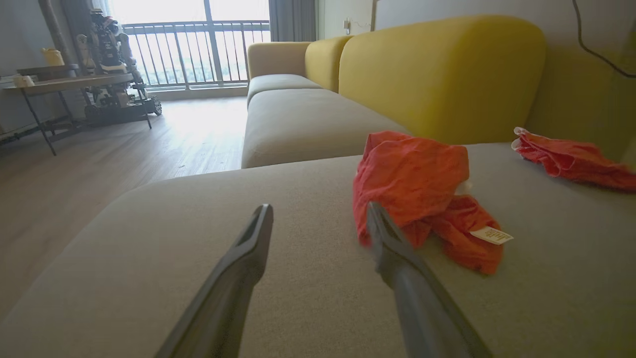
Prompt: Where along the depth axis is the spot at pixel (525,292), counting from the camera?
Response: 9.2 in

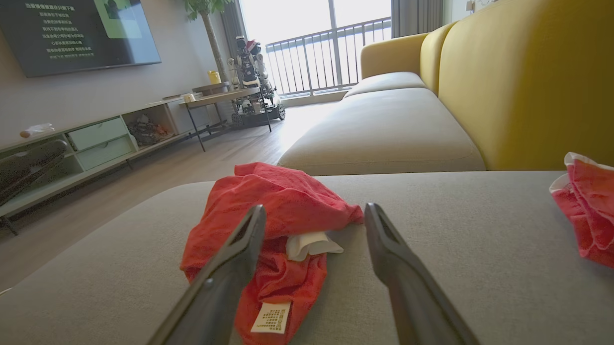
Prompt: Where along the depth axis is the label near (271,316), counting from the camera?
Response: 7.2 in

